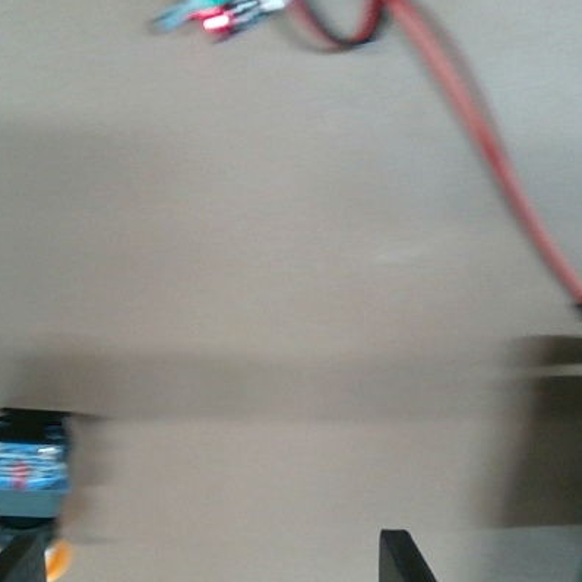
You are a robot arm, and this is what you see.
[INFO] the yellow-capped button at (21, 478) distance from lens: 24.5 cm.
[INFO] the small circuit board at (231, 2) relative offset (hand frame): Right: 0.3 cm, up: 17.5 cm and forward: 5.0 cm.
[INFO] left or right the yellow-capped button at (21, 478): Left.
